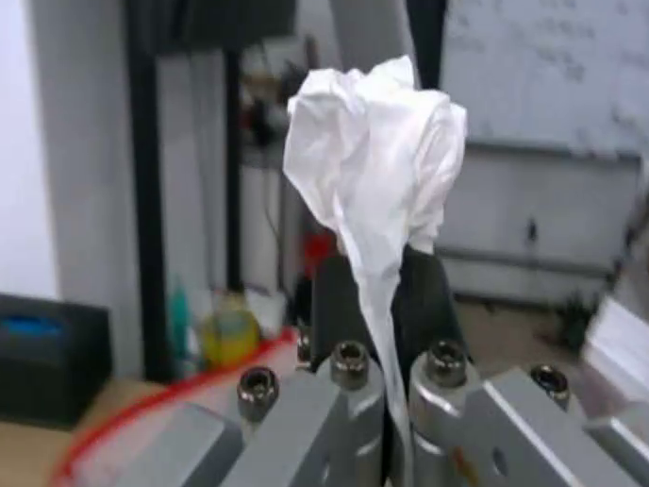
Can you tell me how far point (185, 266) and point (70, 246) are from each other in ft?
1.219

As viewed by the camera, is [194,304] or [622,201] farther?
[622,201]

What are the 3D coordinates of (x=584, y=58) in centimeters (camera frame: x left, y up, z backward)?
(-134.4, 71.5, -234.6)

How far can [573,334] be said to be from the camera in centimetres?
271.3

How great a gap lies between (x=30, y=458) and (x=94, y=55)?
0.480 meters

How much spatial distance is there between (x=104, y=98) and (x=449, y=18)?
6.482ft

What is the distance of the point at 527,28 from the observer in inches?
91.60

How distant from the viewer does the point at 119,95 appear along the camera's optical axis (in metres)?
0.848

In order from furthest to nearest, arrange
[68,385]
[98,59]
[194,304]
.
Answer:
[194,304] → [98,59] → [68,385]

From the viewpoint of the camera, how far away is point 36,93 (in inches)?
26.25

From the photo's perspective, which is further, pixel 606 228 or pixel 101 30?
pixel 606 228

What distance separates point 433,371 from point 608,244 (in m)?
3.171

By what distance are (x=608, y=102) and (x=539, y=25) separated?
19.53 inches

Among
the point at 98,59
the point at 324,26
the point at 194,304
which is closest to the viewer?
the point at 98,59

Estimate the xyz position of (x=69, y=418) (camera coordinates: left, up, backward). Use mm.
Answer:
(366, -189, -662)

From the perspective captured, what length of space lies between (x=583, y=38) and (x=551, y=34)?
0.531ft

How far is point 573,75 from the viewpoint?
2377 mm

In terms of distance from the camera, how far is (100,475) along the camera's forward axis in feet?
0.805

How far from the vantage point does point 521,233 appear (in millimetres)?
2815

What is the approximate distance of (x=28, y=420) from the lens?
0.666 meters

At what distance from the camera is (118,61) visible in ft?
2.748

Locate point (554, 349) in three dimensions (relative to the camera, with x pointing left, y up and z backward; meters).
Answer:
(-1.318, -0.456, -2.611)

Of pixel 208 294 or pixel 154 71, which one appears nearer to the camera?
pixel 154 71
